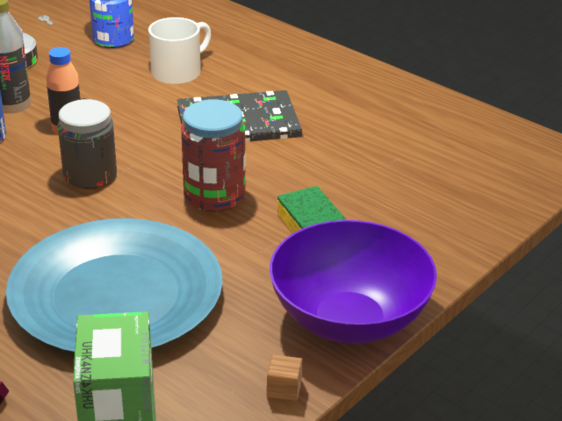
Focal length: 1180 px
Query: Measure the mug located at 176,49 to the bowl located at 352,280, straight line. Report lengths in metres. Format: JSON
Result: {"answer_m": 0.6}
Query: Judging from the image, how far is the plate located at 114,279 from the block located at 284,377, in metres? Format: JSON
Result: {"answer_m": 0.3}
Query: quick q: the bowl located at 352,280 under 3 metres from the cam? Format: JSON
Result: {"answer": true}
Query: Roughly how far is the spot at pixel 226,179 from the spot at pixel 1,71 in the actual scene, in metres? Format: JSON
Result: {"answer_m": 0.4}
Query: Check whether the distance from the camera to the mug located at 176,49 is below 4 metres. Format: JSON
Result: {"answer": true}
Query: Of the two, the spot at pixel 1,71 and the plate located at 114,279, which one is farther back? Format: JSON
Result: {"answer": "spot at pixel 1,71"}
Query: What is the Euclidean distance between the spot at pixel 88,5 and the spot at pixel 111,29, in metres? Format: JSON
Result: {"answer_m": 0.2}
